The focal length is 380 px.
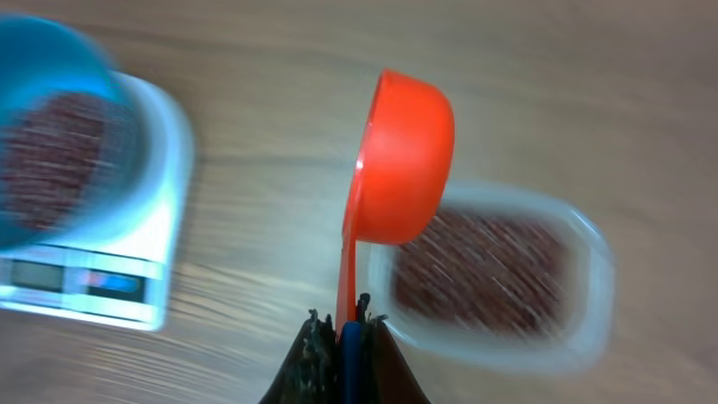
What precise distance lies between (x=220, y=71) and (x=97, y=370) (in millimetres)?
297

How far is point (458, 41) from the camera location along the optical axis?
36.3cm

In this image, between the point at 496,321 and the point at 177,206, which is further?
the point at 177,206

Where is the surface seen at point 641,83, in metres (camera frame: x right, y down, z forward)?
(0.262, -0.110, 0.352)

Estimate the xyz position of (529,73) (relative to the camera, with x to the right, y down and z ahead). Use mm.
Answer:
(159, -120, 357)

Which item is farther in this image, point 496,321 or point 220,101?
point 220,101

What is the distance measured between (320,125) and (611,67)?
27.6cm

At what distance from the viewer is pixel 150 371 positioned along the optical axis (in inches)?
13.32

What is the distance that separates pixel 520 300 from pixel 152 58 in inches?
15.86

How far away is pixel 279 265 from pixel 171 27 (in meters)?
0.258

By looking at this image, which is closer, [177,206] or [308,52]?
[177,206]

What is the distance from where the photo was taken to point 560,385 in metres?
0.325

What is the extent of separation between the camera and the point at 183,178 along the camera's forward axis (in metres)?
0.340

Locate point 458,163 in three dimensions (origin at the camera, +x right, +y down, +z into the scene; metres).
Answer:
(0.091, -0.035, 0.349)

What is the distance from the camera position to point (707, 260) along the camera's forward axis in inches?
13.08

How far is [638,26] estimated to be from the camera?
1.174 feet

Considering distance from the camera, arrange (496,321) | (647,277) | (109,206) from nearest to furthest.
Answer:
(109,206), (496,321), (647,277)

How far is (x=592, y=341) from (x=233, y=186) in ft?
1.134

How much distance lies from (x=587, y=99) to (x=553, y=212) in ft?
0.363

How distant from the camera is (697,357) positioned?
1.064 ft

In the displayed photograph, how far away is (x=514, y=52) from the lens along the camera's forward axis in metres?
0.359

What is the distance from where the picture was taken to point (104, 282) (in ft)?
1.082

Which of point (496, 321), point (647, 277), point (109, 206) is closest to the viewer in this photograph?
point (109, 206)
